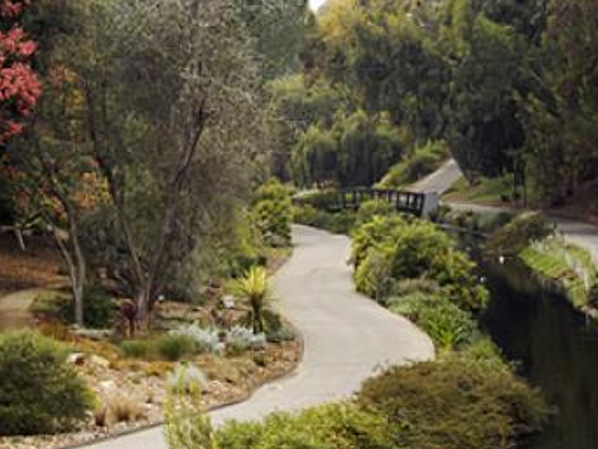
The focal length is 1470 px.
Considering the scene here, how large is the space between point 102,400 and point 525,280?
3410 centimetres

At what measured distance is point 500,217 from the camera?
243ft

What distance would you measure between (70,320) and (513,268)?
102 ft

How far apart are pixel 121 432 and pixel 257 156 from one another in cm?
1377

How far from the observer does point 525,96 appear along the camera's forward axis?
249 feet

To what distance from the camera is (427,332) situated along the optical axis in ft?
112

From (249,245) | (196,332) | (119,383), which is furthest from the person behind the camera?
(249,245)

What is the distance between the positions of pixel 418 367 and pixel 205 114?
7.72m

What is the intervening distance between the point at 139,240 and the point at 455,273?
1149cm

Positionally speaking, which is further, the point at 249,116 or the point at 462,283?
the point at 462,283

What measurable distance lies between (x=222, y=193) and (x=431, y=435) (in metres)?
10.2

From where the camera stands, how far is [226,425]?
21.3 metres

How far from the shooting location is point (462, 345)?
33.6 meters

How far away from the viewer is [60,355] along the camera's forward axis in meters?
21.1

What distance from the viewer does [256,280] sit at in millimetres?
31872

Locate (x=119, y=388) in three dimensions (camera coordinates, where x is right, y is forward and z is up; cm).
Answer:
(-293, 2391, -269)

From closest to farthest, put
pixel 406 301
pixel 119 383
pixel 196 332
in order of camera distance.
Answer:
pixel 119 383 < pixel 196 332 < pixel 406 301

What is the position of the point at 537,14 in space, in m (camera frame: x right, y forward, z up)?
(12.27, 77.24, 10.80)

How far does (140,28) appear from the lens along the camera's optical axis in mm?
29911

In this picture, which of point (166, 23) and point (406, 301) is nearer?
point (166, 23)

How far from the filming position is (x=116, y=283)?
34333 millimetres

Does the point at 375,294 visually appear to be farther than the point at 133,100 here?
Yes

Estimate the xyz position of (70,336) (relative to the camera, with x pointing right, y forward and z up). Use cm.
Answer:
(-443, 2834, -217)
